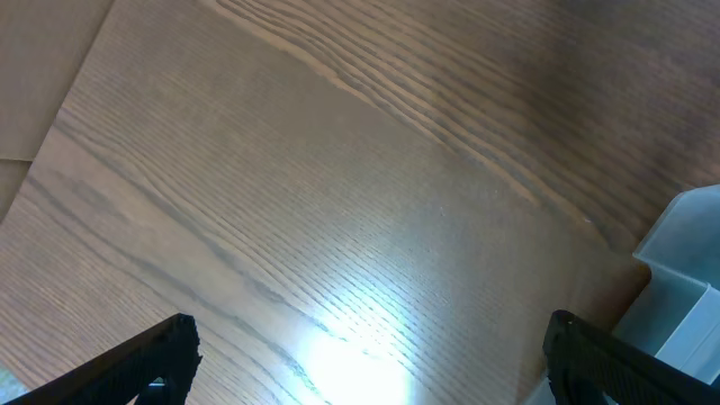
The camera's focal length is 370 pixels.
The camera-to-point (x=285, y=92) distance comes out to 13.1 in.
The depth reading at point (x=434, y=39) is 12.1 in.
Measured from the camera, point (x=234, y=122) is 13.5 in away.
